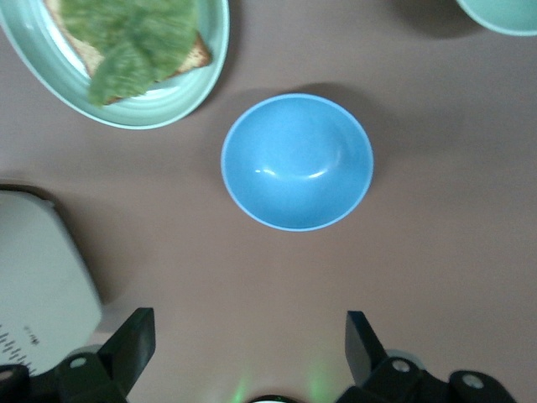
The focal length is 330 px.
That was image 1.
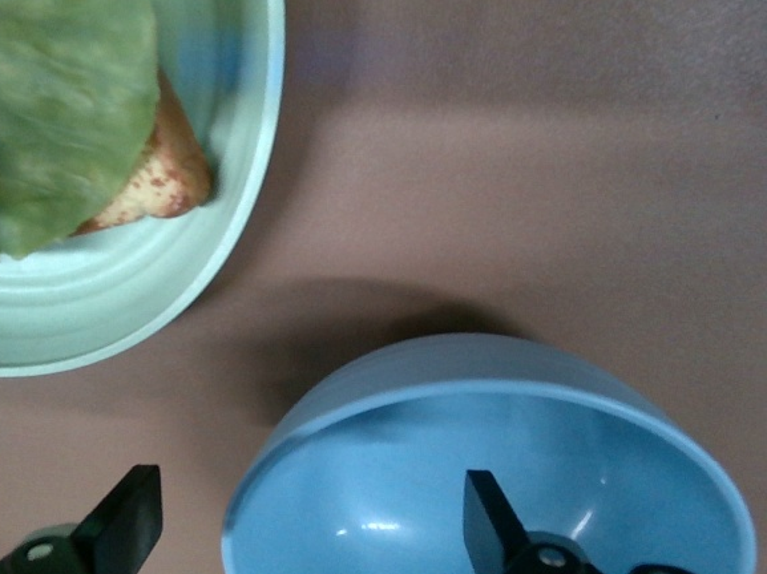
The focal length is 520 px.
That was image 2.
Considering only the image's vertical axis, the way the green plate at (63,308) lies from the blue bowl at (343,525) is up.
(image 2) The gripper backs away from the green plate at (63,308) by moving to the right.
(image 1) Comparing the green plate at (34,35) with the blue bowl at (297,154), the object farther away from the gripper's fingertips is the green plate.
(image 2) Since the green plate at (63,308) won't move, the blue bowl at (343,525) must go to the left in the image to meet it.
